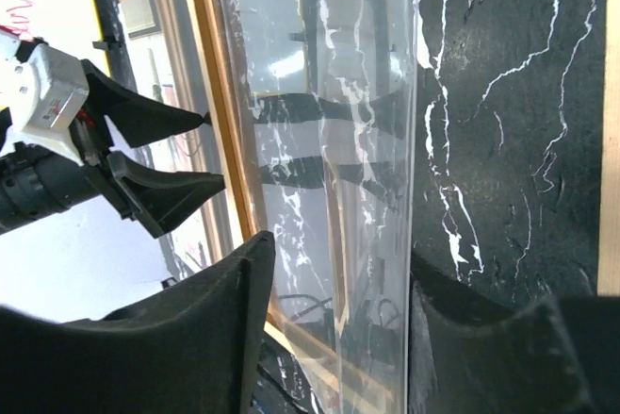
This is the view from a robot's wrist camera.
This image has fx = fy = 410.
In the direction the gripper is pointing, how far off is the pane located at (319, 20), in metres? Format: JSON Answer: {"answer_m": 0.151}
